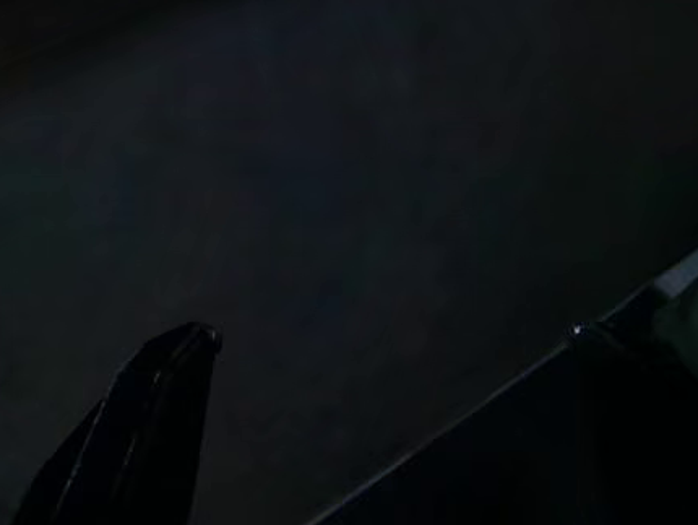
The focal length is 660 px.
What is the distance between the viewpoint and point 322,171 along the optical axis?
0.42m

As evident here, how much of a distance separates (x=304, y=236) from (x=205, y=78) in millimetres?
144

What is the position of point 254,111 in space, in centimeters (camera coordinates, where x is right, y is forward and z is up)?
(-5.1, 35.7, 8.2)

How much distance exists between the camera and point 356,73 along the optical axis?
0.39 m

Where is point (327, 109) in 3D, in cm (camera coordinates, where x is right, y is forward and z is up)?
(-1.3, 38.9, 9.0)

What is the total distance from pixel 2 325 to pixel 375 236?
24.8 centimetres

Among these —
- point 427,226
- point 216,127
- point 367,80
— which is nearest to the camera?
point 216,127

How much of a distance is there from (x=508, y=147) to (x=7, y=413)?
391mm

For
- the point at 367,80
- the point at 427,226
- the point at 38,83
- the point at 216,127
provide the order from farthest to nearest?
1. the point at 427,226
2. the point at 367,80
3. the point at 216,127
4. the point at 38,83

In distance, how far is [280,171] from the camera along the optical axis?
39.8 cm

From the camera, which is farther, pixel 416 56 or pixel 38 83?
pixel 416 56

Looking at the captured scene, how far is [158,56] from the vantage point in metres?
0.30

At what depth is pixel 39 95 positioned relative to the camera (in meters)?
0.28

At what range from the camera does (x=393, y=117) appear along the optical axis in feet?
1.40

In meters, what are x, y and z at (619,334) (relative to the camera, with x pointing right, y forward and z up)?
(0.039, 0.096, -0.010)

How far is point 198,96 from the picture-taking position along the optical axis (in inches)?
12.97

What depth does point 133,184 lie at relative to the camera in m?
0.34

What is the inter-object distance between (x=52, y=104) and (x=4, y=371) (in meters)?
0.16

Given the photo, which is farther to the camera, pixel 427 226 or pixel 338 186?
pixel 427 226

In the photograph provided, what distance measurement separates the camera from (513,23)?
1.454 ft

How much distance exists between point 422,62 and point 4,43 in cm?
24.3

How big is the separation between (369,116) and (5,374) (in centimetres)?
25.9

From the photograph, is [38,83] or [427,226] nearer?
[38,83]
